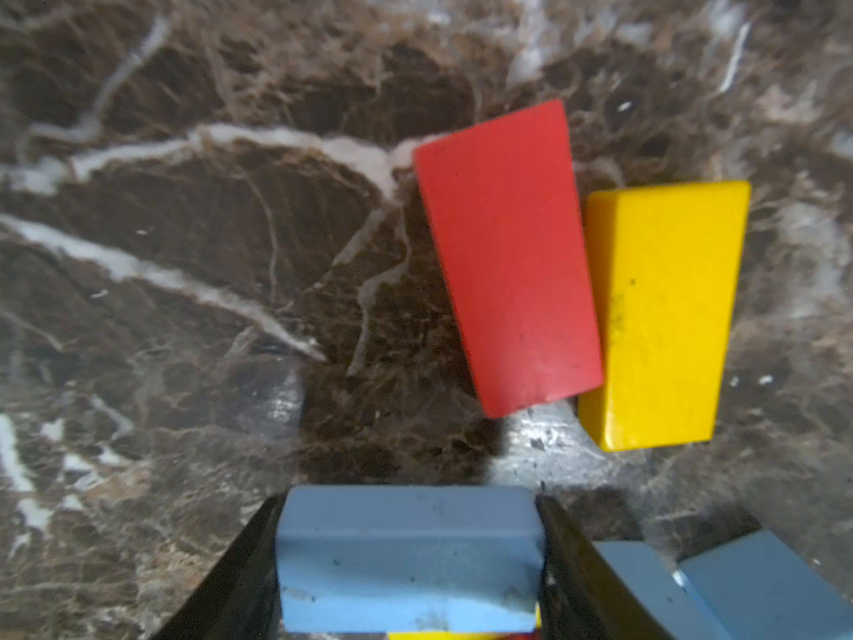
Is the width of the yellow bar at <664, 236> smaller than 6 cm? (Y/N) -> Y
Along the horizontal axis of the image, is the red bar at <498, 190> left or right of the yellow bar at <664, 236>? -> left
